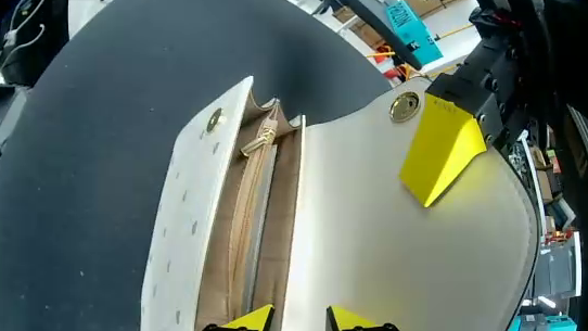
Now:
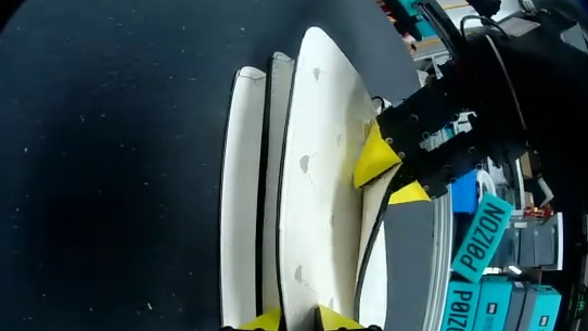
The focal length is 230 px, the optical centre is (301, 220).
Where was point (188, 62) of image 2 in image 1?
[114, 142]
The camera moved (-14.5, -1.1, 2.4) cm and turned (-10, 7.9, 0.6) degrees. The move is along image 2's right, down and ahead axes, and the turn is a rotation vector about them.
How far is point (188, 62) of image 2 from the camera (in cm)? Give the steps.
In image 1: (114, 142)
Lens distortion: too large to triangulate
Depth ≈ 9.7 cm
